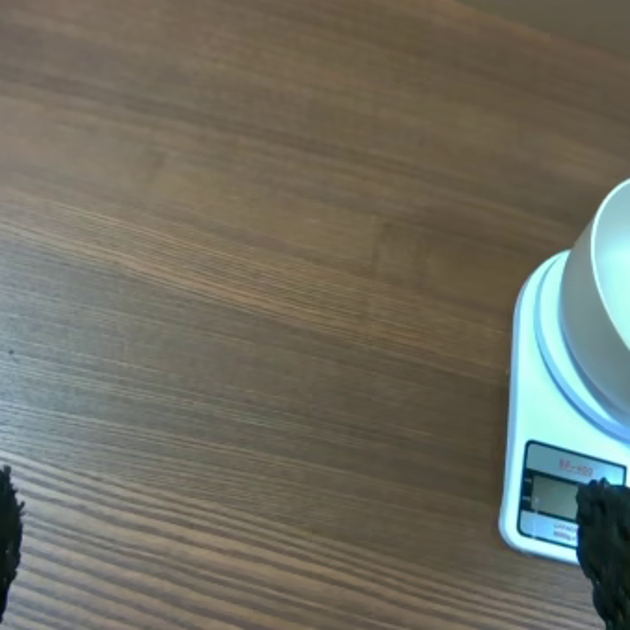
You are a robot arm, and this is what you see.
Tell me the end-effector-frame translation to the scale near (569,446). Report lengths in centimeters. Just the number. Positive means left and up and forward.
-15.4, -16.9, 21.6
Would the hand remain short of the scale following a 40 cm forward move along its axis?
No
